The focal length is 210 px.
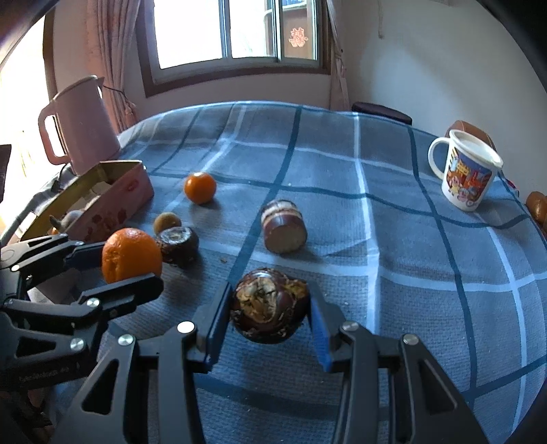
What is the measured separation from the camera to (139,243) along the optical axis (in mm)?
112

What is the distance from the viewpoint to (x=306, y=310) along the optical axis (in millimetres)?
103

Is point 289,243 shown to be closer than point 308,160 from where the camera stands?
Yes

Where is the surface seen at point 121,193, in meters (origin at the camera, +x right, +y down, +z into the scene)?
(-0.166, -0.046, 0.193)

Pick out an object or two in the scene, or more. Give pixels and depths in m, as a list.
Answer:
- dark brown fruit [268,309]: 0.094 m

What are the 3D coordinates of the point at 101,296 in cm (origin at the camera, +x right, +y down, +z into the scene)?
(-8.7, 3.3, 8.1)

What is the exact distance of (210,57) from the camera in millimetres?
997

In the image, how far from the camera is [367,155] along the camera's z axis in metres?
0.28

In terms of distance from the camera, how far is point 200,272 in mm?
157

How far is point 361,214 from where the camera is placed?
0.19m

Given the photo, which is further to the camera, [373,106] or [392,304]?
[373,106]

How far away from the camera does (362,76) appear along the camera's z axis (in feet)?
5.54

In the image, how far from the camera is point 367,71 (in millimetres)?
1606

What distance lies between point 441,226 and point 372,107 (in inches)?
77.96

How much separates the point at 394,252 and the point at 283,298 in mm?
125

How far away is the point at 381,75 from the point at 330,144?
231.0 cm

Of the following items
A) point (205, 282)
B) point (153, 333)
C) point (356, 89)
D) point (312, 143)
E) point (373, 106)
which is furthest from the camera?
point (356, 89)

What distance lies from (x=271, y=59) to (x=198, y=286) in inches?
74.22
